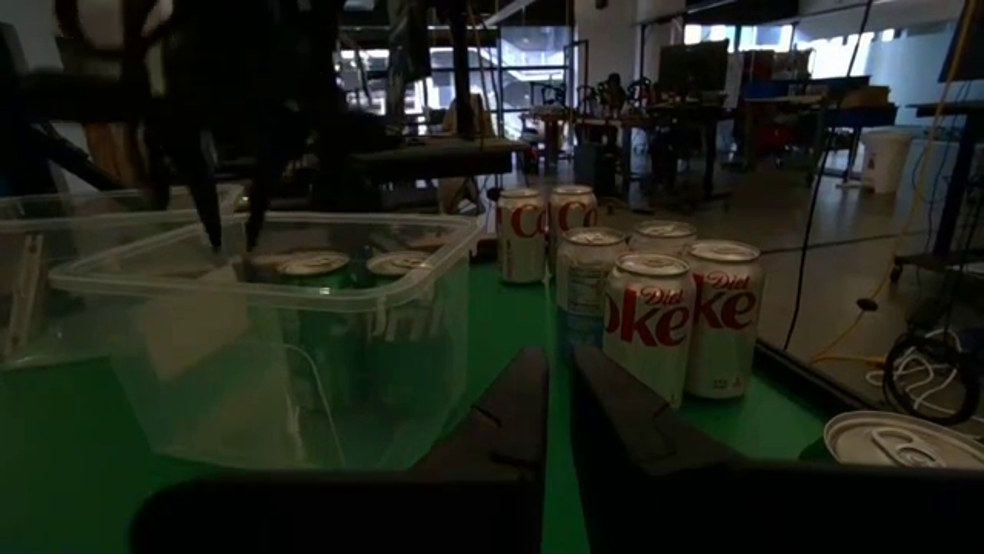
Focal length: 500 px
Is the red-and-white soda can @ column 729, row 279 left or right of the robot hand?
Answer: right
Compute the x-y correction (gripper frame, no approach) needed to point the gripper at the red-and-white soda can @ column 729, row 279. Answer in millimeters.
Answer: right: 160 / down: 74
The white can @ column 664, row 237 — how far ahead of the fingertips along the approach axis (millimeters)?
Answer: 324
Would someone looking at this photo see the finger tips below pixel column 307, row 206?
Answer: yes
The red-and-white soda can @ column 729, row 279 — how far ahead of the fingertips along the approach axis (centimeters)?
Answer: 24.8
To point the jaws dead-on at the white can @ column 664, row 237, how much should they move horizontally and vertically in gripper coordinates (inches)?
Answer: right: 5.3 / down: 2.5
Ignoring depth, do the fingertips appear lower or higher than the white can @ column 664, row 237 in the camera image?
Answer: lower
